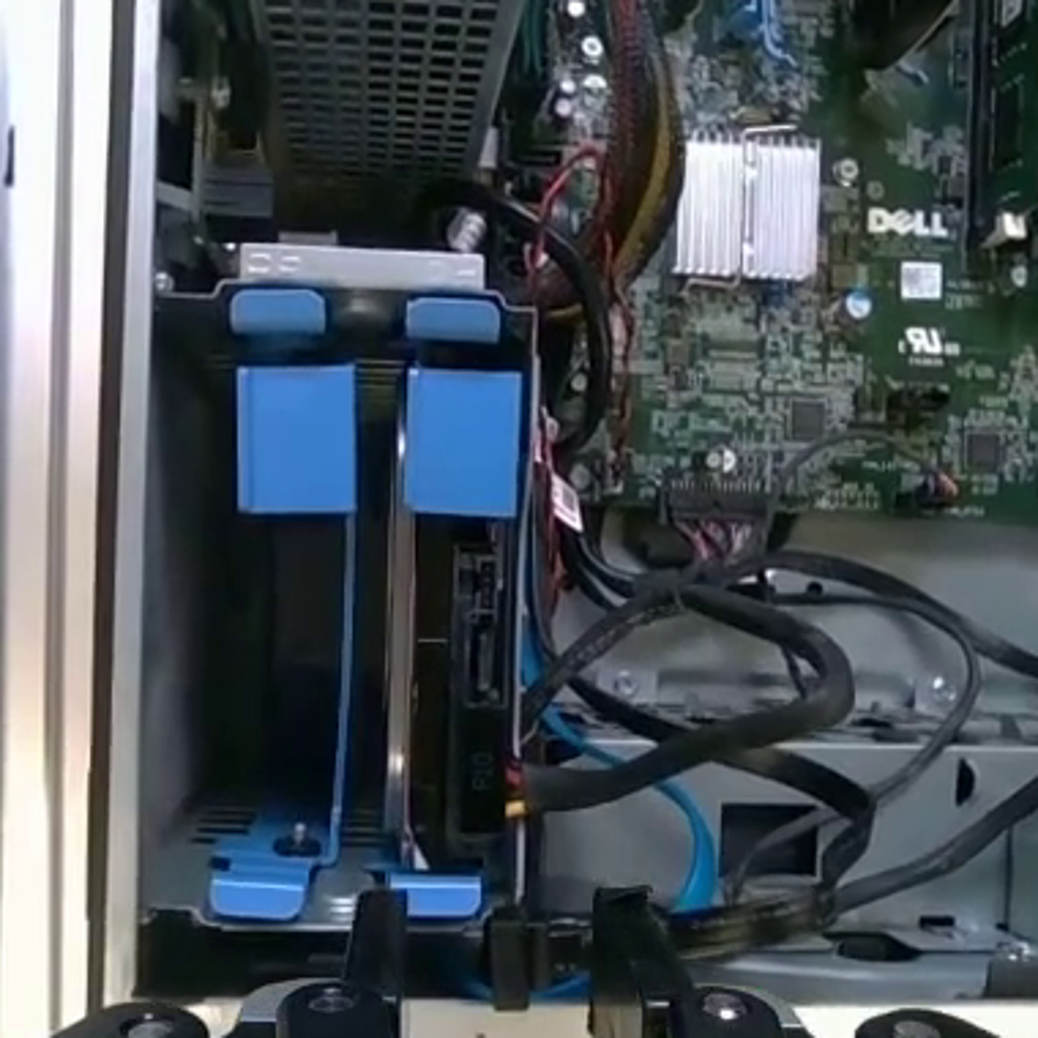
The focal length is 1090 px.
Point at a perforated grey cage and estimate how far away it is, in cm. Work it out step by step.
Position in the image: (383, 34)
Edge pixels: (269, 64), (506, 64)
Size in pixels = 506 - 269 = 237 px
True size ~ 5.0 cm
Distance from the camera = focal length * true size / size in pixels = 1090 * 5.0 / 237 = 23.0 cm
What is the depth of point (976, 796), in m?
0.259
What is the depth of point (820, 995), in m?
0.212
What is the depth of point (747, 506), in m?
0.334
